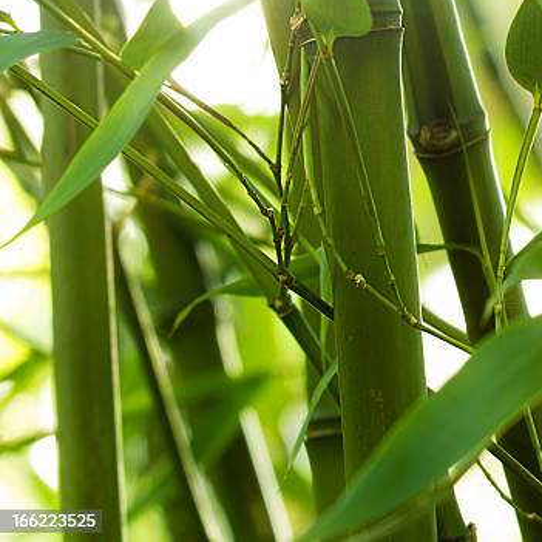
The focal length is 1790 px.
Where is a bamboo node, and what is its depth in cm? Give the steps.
Position in the image: (448, 136)
Opposite edges: (413, 142), (488, 127)
Span in the image = sqrt((488 - 413)^2 + (142 - 127)^2) = 76 px
Actual span ≈ 4.5 cm
Distance from the camera = focal length * actual span / span in the image = 1790 * 4.5 / 76 = 106.0 cm
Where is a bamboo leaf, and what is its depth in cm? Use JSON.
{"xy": [464, 413], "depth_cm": 69.6}
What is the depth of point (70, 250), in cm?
112.1
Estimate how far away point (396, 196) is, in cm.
90.1
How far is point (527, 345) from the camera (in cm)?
72.8
